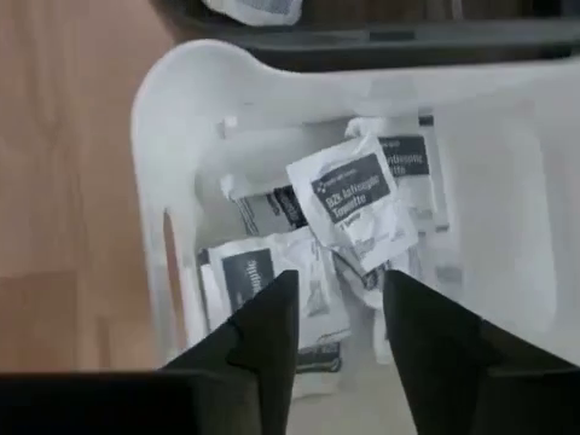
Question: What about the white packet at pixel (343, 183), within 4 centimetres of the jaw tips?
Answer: No.

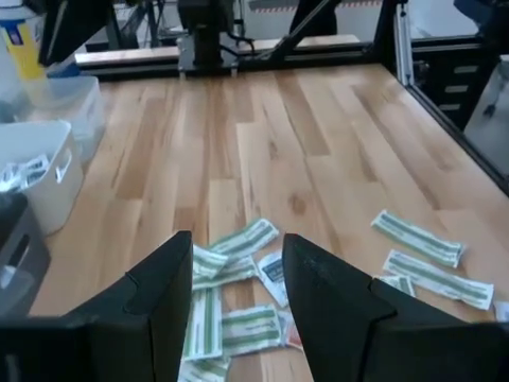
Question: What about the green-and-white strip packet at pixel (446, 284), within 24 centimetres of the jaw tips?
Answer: No.

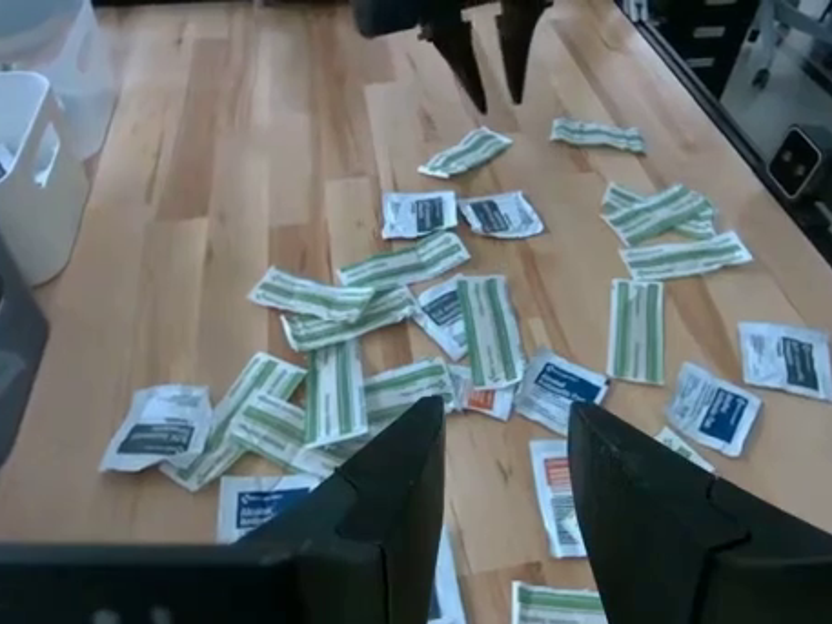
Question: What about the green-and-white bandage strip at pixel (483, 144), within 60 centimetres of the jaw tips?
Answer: Yes.

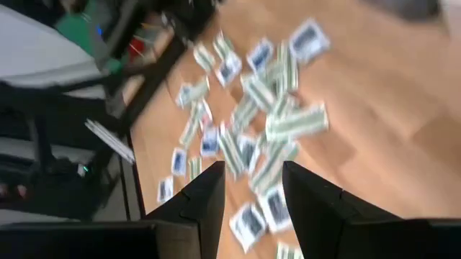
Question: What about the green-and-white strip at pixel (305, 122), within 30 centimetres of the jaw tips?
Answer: Yes.

